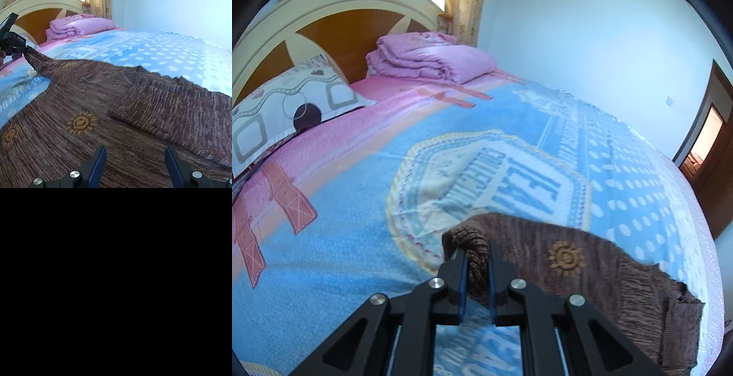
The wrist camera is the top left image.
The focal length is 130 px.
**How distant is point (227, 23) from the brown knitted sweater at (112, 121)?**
The estimated distance from point (227, 23) to the brown knitted sweater at (112, 121) is 2222 mm.

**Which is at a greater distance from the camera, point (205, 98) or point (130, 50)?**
When point (205, 98) and point (130, 50) are compared by camera distance, the farther is point (130, 50).

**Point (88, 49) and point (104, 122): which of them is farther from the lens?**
Checking point (88, 49) against point (104, 122), the farther from the camera turns out to be point (88, 49).

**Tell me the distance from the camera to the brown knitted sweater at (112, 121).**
Along the camera's viewing axis, the brown knitted sweater at (112, 121) is 202 mm out.

